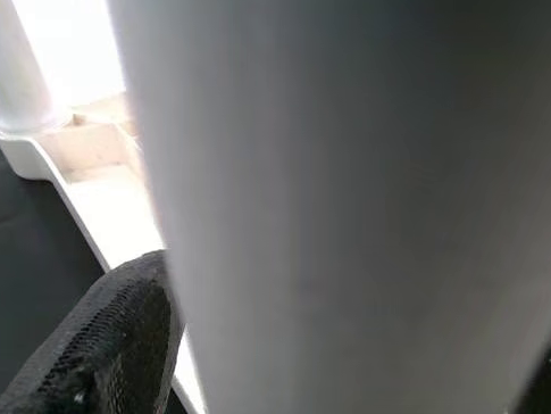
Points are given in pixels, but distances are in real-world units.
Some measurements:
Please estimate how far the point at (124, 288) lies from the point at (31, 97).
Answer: That's roughly 34.8 cm.
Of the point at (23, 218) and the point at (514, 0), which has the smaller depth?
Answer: Closer: the point at (514, 0)
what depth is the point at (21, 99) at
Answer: About 36.1 cm from the camera.
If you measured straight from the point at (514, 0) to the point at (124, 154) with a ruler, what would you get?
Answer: About 35.0 cm.
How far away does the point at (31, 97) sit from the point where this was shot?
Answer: 36.4 cm or so.
